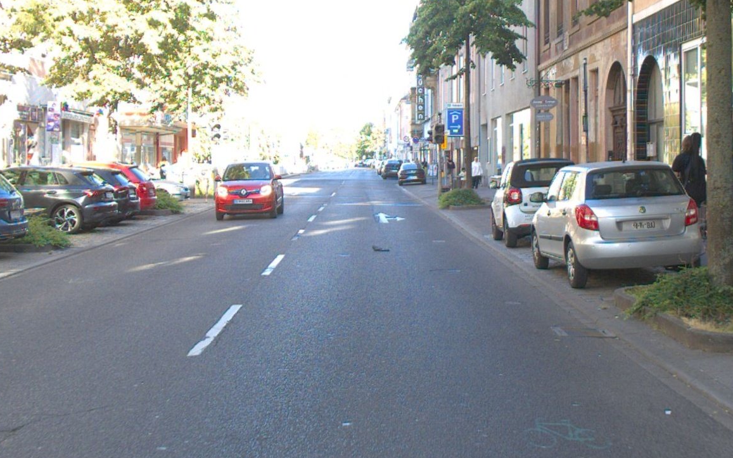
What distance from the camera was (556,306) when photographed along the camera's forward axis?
37.4ft

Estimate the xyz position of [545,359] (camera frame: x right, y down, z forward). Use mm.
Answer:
(1416, 986, 8155)

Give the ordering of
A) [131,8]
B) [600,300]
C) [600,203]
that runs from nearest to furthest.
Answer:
[600,300] < [600,203] < [131,8]

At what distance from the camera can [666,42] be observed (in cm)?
2211

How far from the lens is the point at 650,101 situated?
24522 millimetres

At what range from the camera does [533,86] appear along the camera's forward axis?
38567mm

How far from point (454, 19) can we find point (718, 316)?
24.5m

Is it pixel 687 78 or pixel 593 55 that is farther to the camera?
pixel 593 55

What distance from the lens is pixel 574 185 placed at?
1314 centimetres

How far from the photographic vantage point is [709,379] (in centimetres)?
737

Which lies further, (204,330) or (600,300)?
(600,300)

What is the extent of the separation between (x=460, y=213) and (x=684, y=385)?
2135cm

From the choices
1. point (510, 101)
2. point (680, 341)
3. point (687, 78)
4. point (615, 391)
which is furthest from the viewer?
point (510, 101)

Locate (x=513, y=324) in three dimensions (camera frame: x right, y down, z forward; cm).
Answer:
(145, 89, 1010)

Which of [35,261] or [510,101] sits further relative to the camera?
[510,101]

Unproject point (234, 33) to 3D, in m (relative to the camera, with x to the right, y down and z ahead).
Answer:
(-7.19, -10.18, 55.55)

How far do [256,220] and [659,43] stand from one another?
34.8ft

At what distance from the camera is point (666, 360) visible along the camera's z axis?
8.18 m

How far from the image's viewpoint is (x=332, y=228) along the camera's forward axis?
76.4 ft

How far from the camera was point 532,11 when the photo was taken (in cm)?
3848

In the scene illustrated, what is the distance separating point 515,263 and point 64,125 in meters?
31.7

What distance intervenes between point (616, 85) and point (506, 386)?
21.7m

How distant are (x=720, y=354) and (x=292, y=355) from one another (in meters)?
3.41
